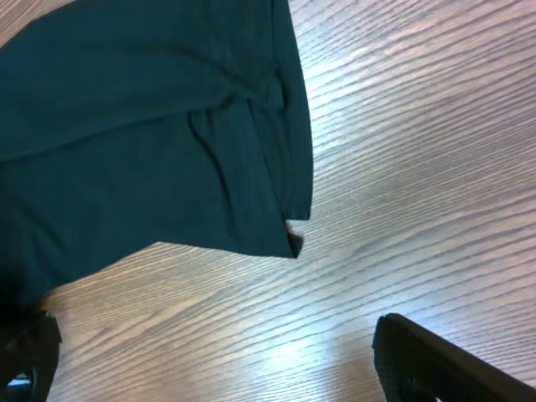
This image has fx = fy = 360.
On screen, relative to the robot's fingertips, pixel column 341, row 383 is lower.
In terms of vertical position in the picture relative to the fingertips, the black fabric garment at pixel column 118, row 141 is further up.
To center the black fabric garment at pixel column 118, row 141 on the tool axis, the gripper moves 4.2 in to the left and 1.3 in down.
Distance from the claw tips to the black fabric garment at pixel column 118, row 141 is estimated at 12.9 in.
